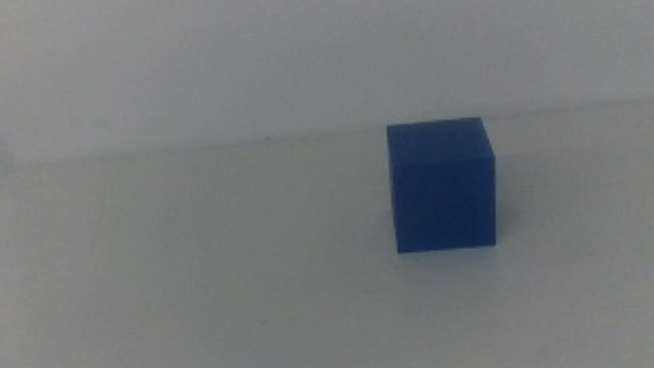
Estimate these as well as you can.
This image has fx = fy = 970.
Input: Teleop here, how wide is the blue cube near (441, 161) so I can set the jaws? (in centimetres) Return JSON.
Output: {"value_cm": 5.2}
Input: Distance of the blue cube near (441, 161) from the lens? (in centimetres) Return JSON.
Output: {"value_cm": 48.1}
